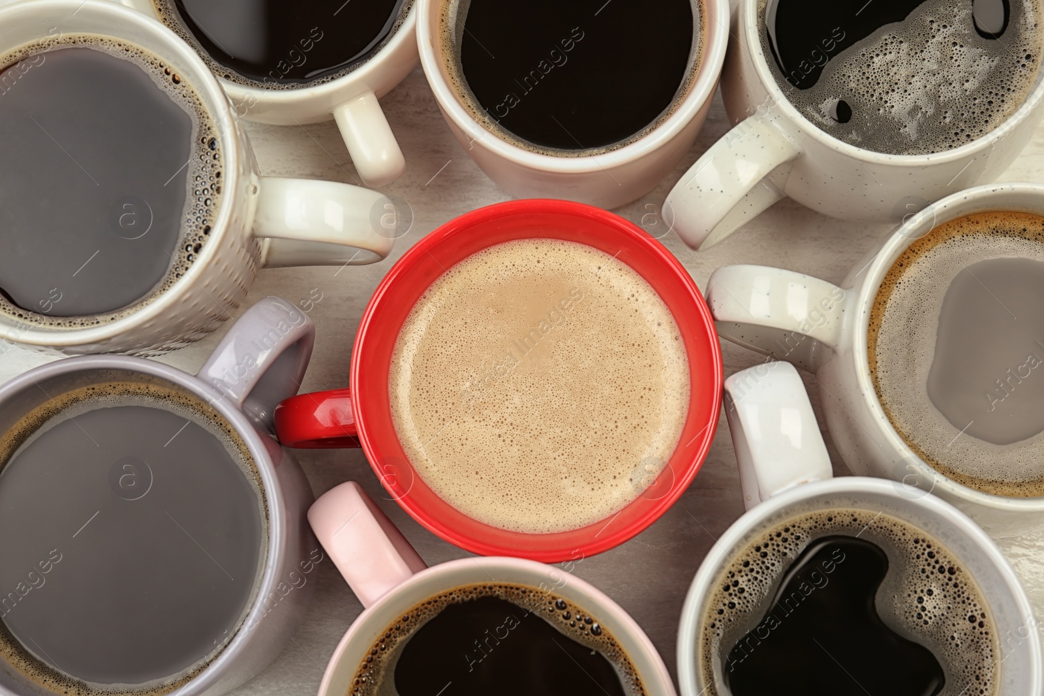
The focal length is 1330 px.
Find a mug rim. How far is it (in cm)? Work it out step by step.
Location: (535, 539)
Endpoints: (350, 389), (720, 389)
Size in the image = 720 − 350 = 370 px
True size ≈ 10.3 cm
Depth = focal length × true size ÷ size in the image = 1330 × 10.3 ÷ 370 = 37.0 cm
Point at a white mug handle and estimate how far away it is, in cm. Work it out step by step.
Location: (774, 431)
Endpoints: (759, 365), (786, 490)
Size in the image = √((786 − 759)² + (490 − 365)²) = 128 px
True size ≈ 3.3 cm
Depth = focal length × true size ÷ size in the image = 1330 × 3.3 ÷ 128 = 34.3 cm
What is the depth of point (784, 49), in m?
0.384
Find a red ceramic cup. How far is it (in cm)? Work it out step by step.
Location: (391, 312)
Endpoints: (276, 428), (714, 331)
Size in the image = √((714 − 276)² + (428 − 331)²) = 449 px
True size ≈ 12.6 cm
Depth = focal length × true size ÷ size in the image = 1330 × 12.6 ÷ 449 = 37.3 cm
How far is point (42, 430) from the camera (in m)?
0.378
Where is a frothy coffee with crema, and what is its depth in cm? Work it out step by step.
Location: (539, 385)
Endpoints: (393, 419), (685, 351)
Size in the image = √((685 − 393)² + (419 − 351)²) = 300 px
True size ≈ 8.7 cm
Depth = focal length × true size ÷ size in the image = 1330 × 8.7 ÷ 300 = 38.6 cm
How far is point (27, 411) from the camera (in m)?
0.374
